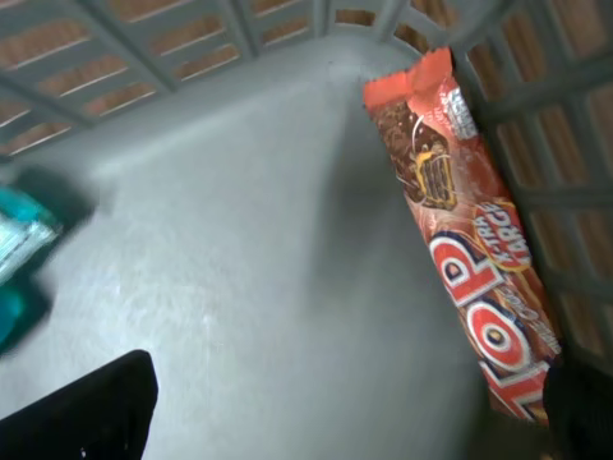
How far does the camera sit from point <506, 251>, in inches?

It's 6.1 inches away.

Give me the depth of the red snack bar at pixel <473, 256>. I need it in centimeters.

Around 16.6 centimeters.

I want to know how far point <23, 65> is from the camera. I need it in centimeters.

12.3 centimeters or so.

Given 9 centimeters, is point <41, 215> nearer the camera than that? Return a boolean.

false

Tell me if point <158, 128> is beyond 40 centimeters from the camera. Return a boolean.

false

